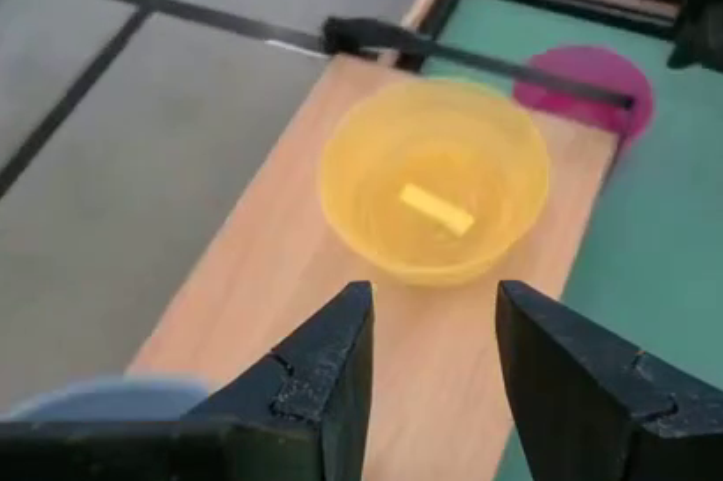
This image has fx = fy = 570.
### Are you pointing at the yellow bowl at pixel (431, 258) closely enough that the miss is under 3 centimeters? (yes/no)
No.

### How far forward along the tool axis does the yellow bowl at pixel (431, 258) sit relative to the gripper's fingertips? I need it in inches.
Approx. 7.5 inches.

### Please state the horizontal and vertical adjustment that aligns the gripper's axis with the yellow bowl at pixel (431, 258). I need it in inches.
0.6 inches to the right, then 3.1 inches down.

